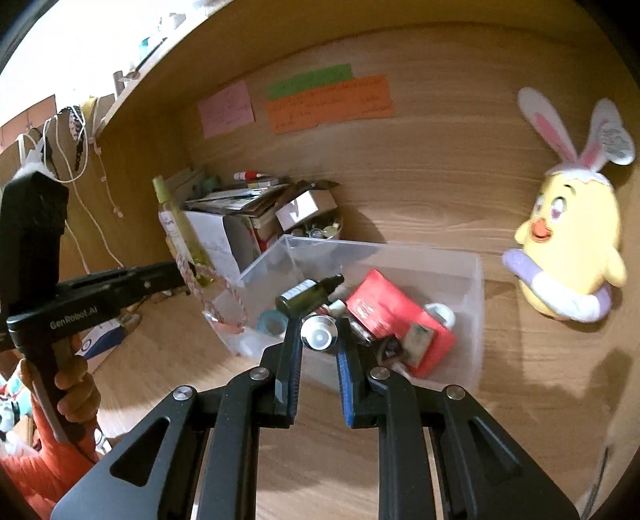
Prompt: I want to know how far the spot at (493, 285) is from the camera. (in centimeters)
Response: The camera is 27.1 centimeters from the spot at (493, 285).

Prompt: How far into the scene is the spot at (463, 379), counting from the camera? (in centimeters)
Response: That's 18.9 centimeters.

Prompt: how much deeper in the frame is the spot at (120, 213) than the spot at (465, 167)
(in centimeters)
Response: The gap is 9.3 centimeters.

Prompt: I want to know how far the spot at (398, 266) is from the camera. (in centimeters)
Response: About 27.8 centimeters from the camera.

